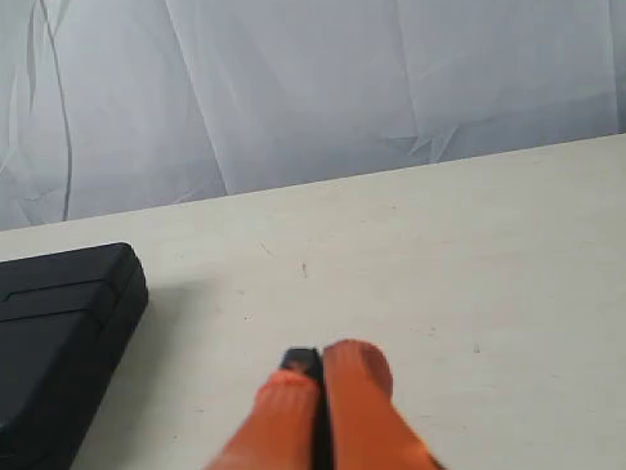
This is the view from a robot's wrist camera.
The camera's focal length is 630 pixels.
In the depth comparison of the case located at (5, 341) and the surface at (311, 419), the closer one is the surface at (311, 419).
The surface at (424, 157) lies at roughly 0.77 m from the camera.
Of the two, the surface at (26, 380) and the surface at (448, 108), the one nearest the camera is the surface at (26, 380).
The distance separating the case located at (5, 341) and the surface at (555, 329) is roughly 0.37 m.
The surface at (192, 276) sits 0.58 m from the camera.
